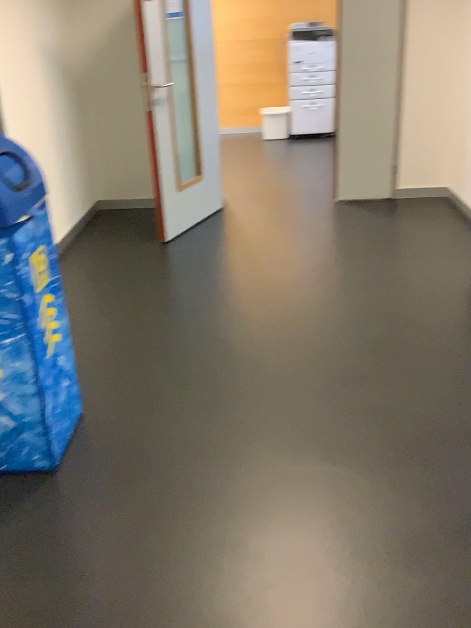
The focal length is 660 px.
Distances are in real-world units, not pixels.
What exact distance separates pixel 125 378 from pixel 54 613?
121 cm

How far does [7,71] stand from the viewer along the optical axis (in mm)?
3659

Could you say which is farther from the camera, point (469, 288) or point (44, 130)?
point (44, 130)

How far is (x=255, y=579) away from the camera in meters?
1.82

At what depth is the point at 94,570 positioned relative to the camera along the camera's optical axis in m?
1.88

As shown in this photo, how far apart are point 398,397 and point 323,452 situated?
1.50 ft

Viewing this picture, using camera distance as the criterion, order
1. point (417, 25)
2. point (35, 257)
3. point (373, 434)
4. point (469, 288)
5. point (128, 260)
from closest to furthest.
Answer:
1. point (35, 257)
2. point (373, 434)
3. point (469, 288)
4. point (128, 260)
5. point (417, 25)

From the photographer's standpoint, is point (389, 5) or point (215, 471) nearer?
point (215, 471)

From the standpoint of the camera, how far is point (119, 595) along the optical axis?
1794 mm

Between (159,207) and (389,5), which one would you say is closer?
(159,207)

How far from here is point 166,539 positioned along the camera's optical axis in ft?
6.46

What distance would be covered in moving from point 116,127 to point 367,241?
2.11 m

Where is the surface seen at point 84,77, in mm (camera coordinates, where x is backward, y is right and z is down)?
(-4821, -1115, -1753)

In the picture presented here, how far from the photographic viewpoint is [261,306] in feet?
11.3

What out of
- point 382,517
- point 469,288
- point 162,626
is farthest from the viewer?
point 469,288

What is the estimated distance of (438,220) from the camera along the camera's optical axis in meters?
4.55

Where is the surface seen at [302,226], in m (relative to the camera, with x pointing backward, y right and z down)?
(-4.65, 0.47, -0.62)

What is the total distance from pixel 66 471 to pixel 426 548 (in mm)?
1198

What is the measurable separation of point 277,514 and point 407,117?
3685 millimetres

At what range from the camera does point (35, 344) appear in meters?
2.24

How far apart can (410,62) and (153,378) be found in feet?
10.6

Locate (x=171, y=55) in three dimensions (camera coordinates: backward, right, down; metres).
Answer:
(-4.39, -0.43, -1.75)

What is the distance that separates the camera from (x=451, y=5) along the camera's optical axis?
4146mm
